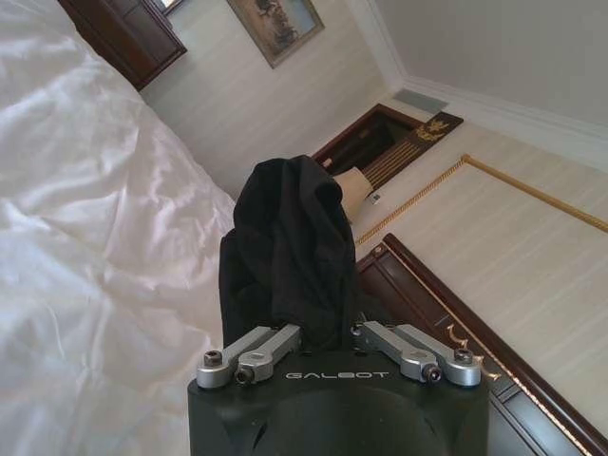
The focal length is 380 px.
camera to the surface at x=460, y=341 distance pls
73.0 in
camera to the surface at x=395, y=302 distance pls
88.1 in
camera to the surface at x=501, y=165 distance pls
98.0 in
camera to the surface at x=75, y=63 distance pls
40.7 in
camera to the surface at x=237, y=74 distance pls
133.0 in
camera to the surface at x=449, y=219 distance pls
95.9 in
